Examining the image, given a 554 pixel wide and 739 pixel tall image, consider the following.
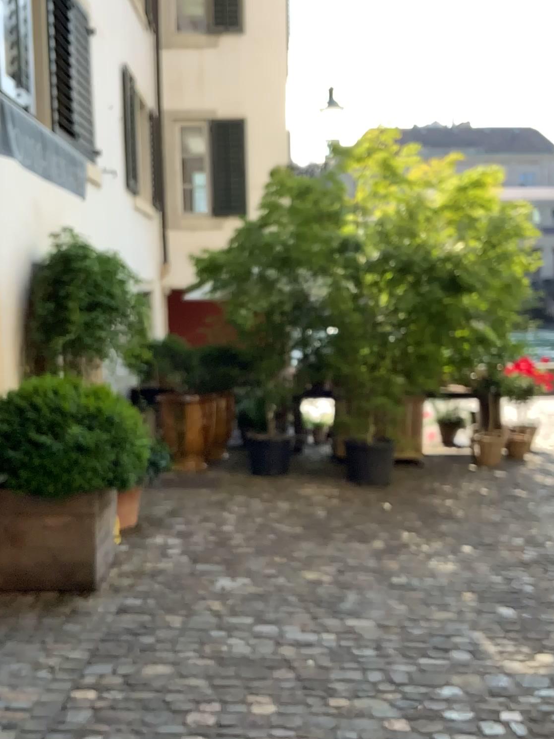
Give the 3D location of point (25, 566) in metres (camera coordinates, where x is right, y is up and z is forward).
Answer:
(-1.35, -1.05, 4.29)

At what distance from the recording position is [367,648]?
141 inches

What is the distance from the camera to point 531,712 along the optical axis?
2993mm

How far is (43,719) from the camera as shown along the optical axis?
284cm

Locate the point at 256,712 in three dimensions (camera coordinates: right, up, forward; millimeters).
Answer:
(-77, -1265, 2941)

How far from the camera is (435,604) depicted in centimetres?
418

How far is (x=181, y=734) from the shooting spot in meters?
2.76

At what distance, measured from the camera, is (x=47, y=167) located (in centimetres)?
318

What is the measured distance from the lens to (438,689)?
10.4 ft

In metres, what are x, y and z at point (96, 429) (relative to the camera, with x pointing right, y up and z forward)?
(-0.97, -0.32, 4.32)

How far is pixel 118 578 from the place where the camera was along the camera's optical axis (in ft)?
14.8

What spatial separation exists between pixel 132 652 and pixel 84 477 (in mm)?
1090

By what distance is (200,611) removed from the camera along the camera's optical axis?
399 centimetres
